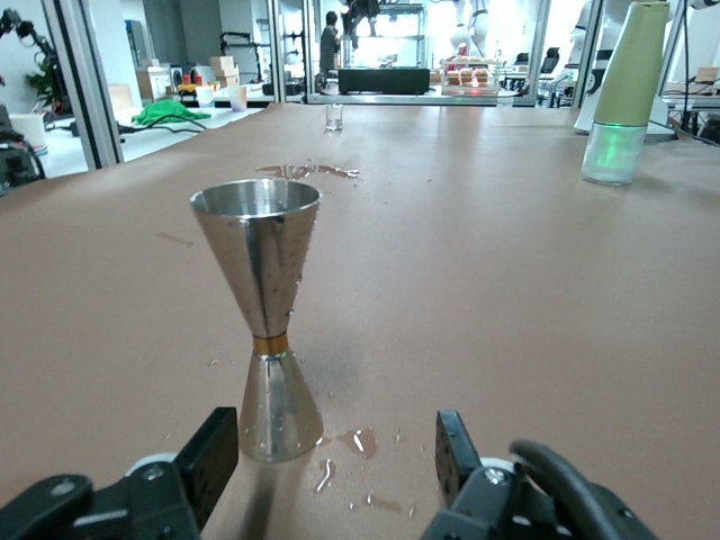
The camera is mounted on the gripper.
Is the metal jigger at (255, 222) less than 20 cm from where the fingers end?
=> yes
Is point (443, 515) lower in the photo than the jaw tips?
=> yes
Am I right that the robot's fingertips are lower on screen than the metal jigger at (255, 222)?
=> yes
